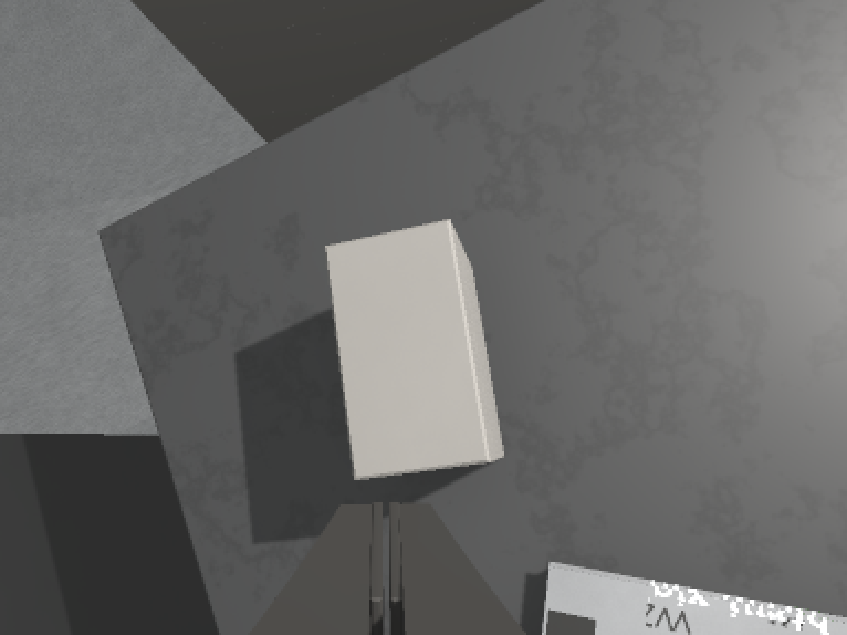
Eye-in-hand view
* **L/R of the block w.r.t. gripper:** right
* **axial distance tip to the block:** 6 inches
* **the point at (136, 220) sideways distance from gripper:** 6 inches to the left
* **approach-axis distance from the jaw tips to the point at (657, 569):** 7 inches
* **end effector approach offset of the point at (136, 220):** 12 inches
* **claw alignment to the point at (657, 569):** 5 inches to the right and 5 inches down
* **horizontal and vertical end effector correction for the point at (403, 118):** 0 inches to the right and 3 inches up
